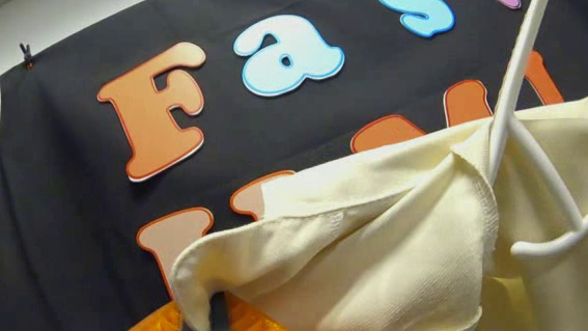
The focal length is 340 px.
### What's the camera's distance to the cream garment at (427, 263)?
19.8 centimeters from the camera.

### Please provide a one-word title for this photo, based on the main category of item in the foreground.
Clothing

### please estimate depth for the spot at pixel (383, 220)
It's roughly 19.9 centimeters from the lens.

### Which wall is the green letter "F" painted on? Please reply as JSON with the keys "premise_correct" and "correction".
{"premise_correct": false, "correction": "The letter F is orange and is a cut-out shape on a black backdrop."}

### Looking at this photo, is the spot at pixel (361, 175) or the spot at pixel (68, 291) farther from where the picture was taken?
The spot at pixel (68, 291) is further away.

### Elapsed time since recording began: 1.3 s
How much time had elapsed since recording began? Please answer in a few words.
1.3 seconds

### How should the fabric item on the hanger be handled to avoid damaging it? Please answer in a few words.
Grip gently, without pulling hard.

### Which is the more distant of the spot at pixel (235, 210) and the spot at pixel (261, 84)?
Looks like the spot at pixel (261, 84).

